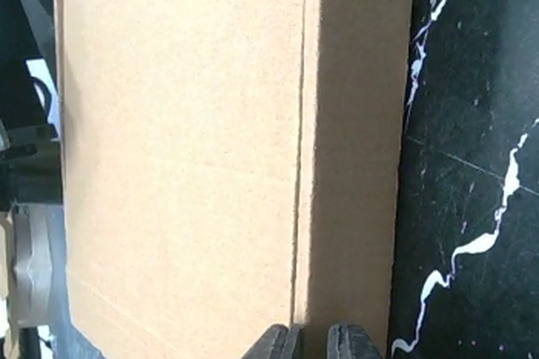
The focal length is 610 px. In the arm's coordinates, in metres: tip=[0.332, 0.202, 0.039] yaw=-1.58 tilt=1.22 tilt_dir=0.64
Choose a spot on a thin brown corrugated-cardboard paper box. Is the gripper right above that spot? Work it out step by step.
Thin brown corrugated-cardboard paper box: at (235, 52)
Spot straight below the gripper: (315, 334)
Offset right in the picture ≈ -0.024 m
Offset up in the picture ≈ 0.074 m
Picture right, in the arm's axes = (cos(yaw), sin(yaw)) = (cos(-1.58), sin(-1.58)) = (-0.009, -1.000)
Picture up, in the arm's axes = (-sin(yaw), cos(yaw)) = (1.000, -0.009)
Move = offset right × picture right + offset up × picture up = -0.024 × (-0.009, -1.000) + 0.074 × (1.000, -0.009) = (0.074, 0.023) m
Target = tip + move = (0.332, 0.202) + (0.074, 0.023) = (0.406, 0.225) m
Distance to move = √(0.074² + 0.023²) = 0.077 m
Lined up (within 0.02 m)? 0.077 ≥ 0.02, so no
